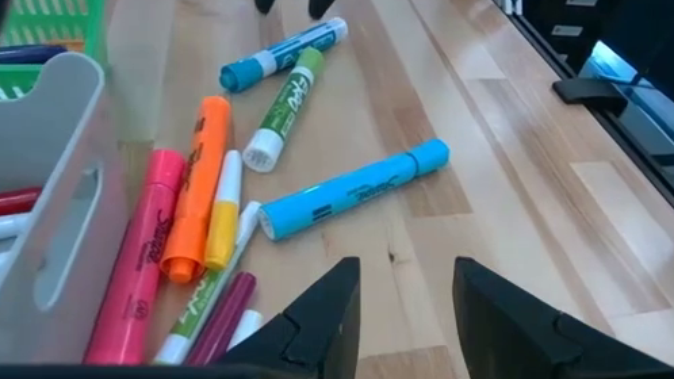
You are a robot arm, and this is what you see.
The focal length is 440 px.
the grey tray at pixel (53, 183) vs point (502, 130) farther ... Point (502, 130)
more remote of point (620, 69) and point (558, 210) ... Point (620, 69)
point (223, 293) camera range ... 20.0 centimetres
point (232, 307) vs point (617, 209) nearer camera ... Point (232, 307)
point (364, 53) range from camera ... 36.6 centimetres
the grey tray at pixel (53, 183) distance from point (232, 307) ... 8.5 centimetres
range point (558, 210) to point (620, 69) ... 238.6 centimetres
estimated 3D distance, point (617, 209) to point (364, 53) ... 22.4 centimetres
